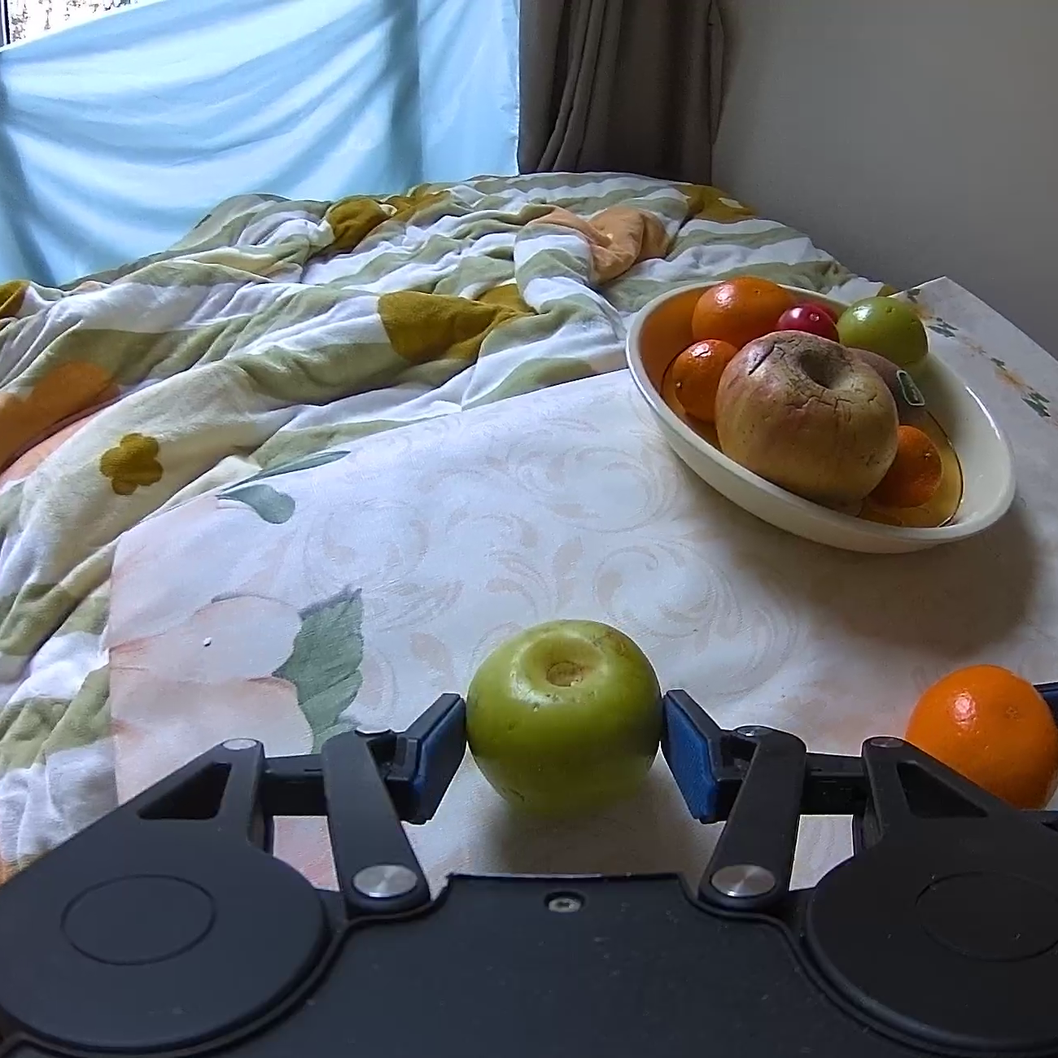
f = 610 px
To grasp the large green apple @ column 562, row 706, what opening width is needed? Answer in centimetres. Return JSON.
=> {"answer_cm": 4.6}
Tell me which of the large green apple @ column 562, row 706 and the bowl sits nearer to the lens. Return JSON.
=> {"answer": "large green apple"}
The light blue sheet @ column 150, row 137 is how far from the camera? Answer in centimetres. Return JSON.
=> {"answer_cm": 79.6}
